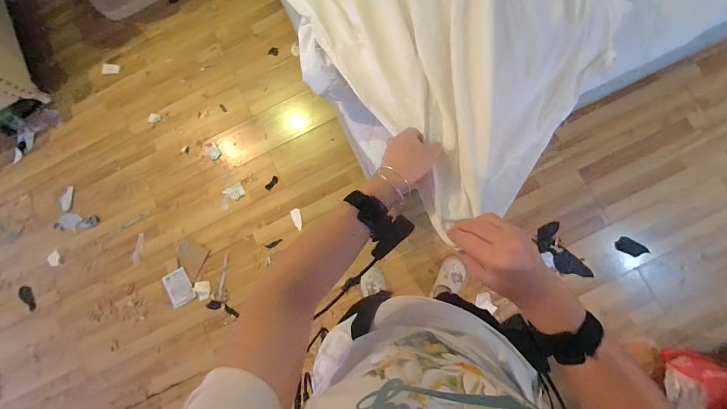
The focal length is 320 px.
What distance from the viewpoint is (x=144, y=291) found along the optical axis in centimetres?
143.1

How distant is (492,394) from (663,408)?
204mm

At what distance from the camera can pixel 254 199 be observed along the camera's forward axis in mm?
1536

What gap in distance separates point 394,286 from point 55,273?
5.088 feet

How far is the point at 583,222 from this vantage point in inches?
55.50

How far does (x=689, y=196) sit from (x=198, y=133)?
231.6 cm

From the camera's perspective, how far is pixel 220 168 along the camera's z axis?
158.7 cm

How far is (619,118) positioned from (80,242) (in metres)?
2.568

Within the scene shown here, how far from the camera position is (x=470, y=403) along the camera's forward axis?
25.8 cm

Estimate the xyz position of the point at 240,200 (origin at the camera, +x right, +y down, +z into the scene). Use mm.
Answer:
(-594, -20, 1531)

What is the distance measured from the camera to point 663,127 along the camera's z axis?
55.93 inches

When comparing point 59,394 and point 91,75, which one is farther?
point 91,75

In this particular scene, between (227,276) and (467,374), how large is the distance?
1.405 meters

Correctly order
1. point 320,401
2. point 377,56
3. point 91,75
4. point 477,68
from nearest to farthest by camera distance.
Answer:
point 320,401
point 477,68
point 377,56
point 91,75

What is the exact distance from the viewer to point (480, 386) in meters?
0.271

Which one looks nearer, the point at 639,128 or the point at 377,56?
the point at 377,56

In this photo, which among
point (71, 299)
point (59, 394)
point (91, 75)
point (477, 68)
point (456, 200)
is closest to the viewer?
point (456, 200)

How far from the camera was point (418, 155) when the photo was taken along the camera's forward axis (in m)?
0.483

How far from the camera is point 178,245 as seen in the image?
4.941 ft

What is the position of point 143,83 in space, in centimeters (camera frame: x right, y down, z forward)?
(-119.3, -65.7, 171.6)

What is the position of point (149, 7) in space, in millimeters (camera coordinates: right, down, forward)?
(-1166, -1070, 1720)

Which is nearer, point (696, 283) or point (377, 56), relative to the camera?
point (377, 56)

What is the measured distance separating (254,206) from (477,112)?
124.8 centimetres
